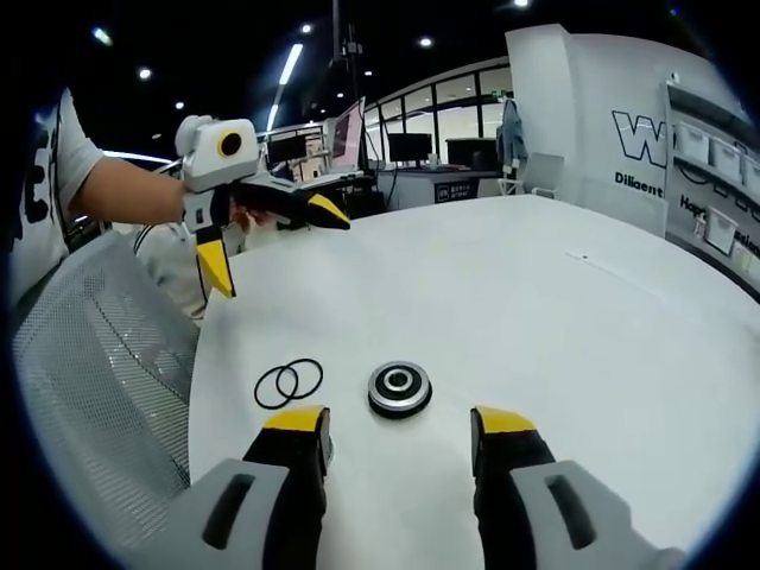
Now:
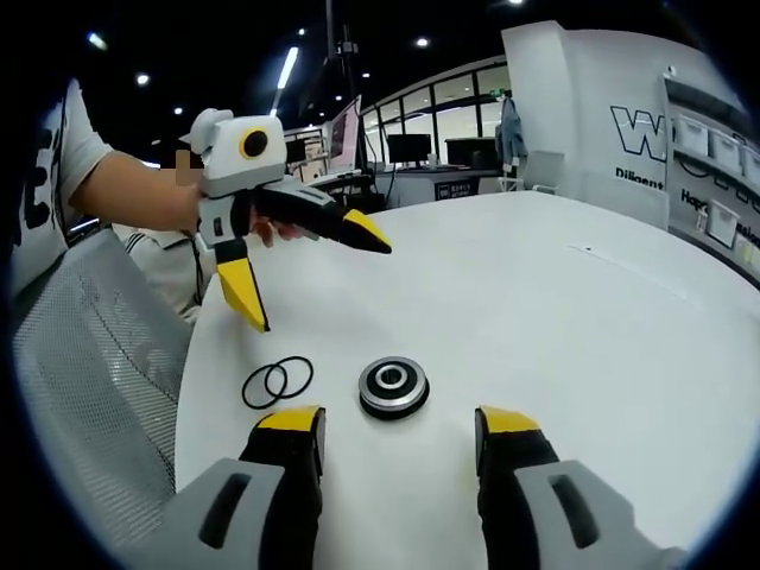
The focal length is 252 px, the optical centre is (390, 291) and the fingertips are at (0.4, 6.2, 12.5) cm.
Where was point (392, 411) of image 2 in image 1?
[399, 411]
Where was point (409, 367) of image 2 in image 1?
[414, 371]
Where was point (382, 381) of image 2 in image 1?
[390, 384]
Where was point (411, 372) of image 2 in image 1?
[416, 375]
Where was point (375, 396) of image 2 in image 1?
[383, 397]
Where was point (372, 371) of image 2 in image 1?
[380, 374]
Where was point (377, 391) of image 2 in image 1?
[384, 392]
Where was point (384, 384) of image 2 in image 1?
[391, 386]
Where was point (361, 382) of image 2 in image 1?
[370, 384]
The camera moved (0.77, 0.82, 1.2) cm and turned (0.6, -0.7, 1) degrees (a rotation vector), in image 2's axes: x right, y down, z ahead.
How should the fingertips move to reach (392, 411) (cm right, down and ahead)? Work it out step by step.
Same point in image 1: (399, 411)
Lens distortion: too large to triangulate
Depth by eye ~ 13.4 cm
Right of the camera ~ 0.1 cm
Down from the camera ~ 6.9 cm
Offset = (right, down, depth) - fingertips = (0.1, 6.9, 13.4) - (0.4, 6.2, 12.5) = (-0.3, 0.7, 0.9) cm
Between the fingers? maybe
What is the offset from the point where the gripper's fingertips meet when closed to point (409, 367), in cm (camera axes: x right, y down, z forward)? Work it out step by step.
Same point in image 1: (414, 371)
Lens distortion: small
Corrected for the turn = (414, 371) rotated by (-0.6, 0.7, -1) degrees = (419, 374)
Parallax in x = 419 - 409 = 10 px
Pixels from centre = 419 - 390 = 29 px
Depth = (focal length * move right - pixels from centre * move ahead) / parallax = (252 * 0.77 - 29 * 1.2) / 10 = (194.04 - 34.8) / 10 = 159.24 / 10 = 15.9 cm
Right of the camera ~ 1.2 cm
Down from the camera ~ 5.0 cm
Offset = (right, down, depth) - fingertips = (1.2, 5.0, 15.9) - (0.4, 6.2, 12.5) = (0.8, -1.2, 3.4) cm
Between the fingers? no
